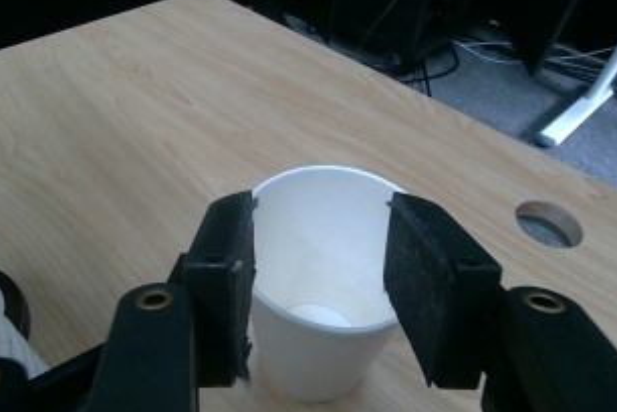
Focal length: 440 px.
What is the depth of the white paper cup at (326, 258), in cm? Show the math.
Real size ~ 12.2 cm
Edges: (323, 401), (328, 166)
Size in pixels = sqrt((328 - 323)**2 + (401 - 166)**2) = 235 px
Depth = focal length * real size / size in pixels = 440 * 12.2 / 235 = 22.8 cm
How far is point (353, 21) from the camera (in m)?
1.577
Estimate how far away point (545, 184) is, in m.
0.371
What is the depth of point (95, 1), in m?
1.220
